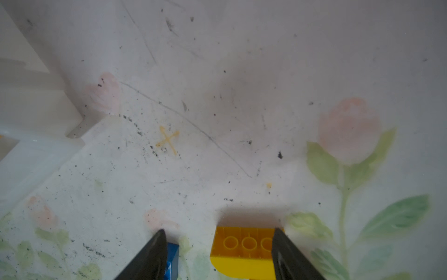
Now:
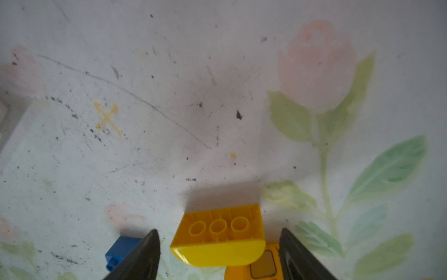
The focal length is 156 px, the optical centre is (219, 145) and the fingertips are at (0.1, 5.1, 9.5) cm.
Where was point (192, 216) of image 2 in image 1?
[224, 230]
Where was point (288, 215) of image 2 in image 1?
[307, 242]
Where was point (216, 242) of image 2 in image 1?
[249, 257]
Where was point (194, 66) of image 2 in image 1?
[251, 113]
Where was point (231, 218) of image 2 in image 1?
[260, 238]
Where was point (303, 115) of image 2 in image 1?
[333, 163]
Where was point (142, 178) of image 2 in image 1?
[186, 192]
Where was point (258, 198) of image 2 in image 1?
[284, 224]
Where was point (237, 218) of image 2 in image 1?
[265, 239]
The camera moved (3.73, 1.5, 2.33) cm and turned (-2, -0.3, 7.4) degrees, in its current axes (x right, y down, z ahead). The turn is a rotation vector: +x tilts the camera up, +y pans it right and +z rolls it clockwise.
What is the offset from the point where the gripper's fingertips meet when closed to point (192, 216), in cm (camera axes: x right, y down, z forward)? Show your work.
Same point in image 1: (224, 230)
Lens distortion: small
Corrected for the turn = (224, 230) rotated by (2, 0.3, -7.4) degrees = (235, 222)
Disparity in x = 235 − 192 = 43 px
Pixels from centre = 235 − 219 = 16 px
Depth = (focal length × move right − pixels from centre × move ahead) ÷ disparity = (156 × 3.73 − 16 × 2.33) ÷ 43 = (581.88 − 37.28) ÷ 43 = 544.6 ÷ 43 = 12.7 cm
Right of the camera ≈ -2.2 cm
Down from the camera ≈ 5.3 cm
From the fingertips = (right, down, depth) − fingertips = (-2.2, 5.3, 12.7) − (0.1, 5.1, 9.5) = (-2.3, 0.2, 3.2) cm
Between the fingers? no
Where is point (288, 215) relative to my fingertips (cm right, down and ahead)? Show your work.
Same point in image 1: (307, 242)
Lens distortion: small
Corrected for the turn = (307, 242) rotated by (2, 0.3, -7.4) degrees = (318, 223)
Disparity in x = 318 − 288 = 30 px
Pixels from centre = 318 − 219 = 99 px
Depth = (focal length × move right − pixels from centre × move ahead) ÷ disparity = (156 × 3.73 − 99 × 2.33) ÷ 30 = (581.88 − 230.67) ÷ 30 = 351.21 ÷ 30 = 11.7 cm
Right of the camera ≈ 5.2 cm
Down from the camera ≈ 4.8 cm
From the fingertips = (right, down, depth) − fingertips = (5.2, 4.8, 11.7) − (0.1, 5.1, 9.5) = (5.1, -0.3, 2.2) cm
Between the fingers? no
